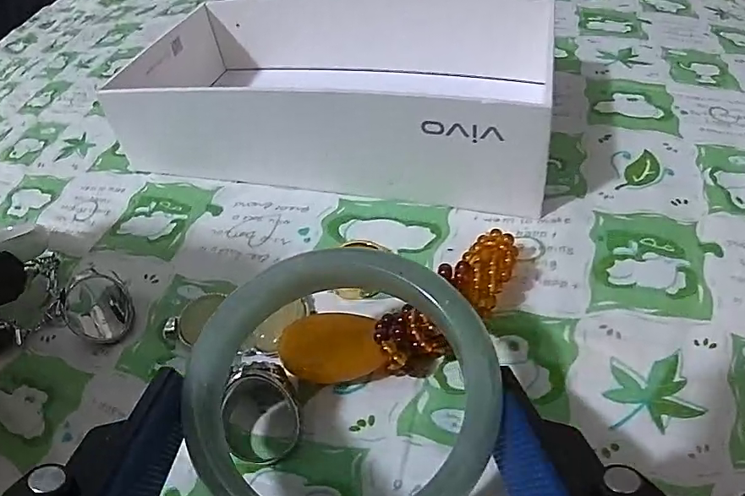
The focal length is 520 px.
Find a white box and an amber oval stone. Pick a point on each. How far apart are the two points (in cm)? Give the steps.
White box: at (386, 95), depth ≈ 15.5 cm
Amber oval stone: at (330, 346), depth ≈ 14.1 cm
Difference across the image ≈ 7.6 cm
Depth difference = 15.5 − 14.1 = 1.4 cm
Total distance = √(difference across the image² + depth difference²) = √(7.6² + 1.4²) = 7.7 cm
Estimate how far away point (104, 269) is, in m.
0.192
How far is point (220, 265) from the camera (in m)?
0.182
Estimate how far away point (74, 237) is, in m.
0.211
